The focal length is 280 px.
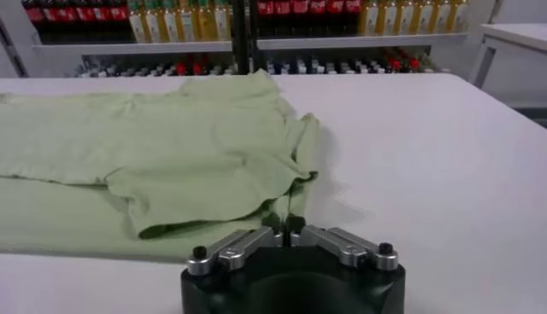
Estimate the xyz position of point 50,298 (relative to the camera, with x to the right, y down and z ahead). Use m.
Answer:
(-0.154, 0.094, 0.192)

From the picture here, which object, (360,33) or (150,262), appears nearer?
(150,262)

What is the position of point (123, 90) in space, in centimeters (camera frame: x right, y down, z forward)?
(-28.4, -13.0, 52.1)

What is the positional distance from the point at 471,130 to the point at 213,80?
430mm

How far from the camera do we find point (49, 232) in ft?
0.782

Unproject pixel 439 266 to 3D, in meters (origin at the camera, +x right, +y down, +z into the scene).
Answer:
(0.119, 0.078, 0.205)

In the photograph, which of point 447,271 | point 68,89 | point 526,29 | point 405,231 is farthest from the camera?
point 526,29

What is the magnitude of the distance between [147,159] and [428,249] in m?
0.297

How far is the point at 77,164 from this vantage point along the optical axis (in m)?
0.323

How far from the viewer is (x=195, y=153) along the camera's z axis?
1.098ft

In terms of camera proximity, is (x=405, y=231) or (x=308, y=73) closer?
(x=405, y=231)

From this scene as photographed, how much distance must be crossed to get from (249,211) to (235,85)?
322mm

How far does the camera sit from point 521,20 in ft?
5.464

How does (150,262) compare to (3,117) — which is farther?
(3,117)

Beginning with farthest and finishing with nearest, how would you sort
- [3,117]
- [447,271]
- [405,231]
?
[3,117] > [405,231] > [447,271]

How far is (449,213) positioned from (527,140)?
198mm

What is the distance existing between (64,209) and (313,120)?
0.935ft

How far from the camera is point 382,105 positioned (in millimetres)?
438

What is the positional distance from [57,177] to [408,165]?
0.380 m

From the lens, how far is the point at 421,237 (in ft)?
0.746

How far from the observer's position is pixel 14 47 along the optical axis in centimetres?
119.2

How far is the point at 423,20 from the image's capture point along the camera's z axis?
115.5cm

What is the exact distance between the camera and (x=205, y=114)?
414mm
